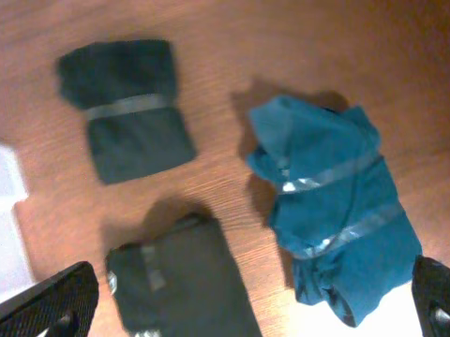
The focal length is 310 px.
fingertip distance (the teal garment at pixel <339, 221>): 22.0 cm
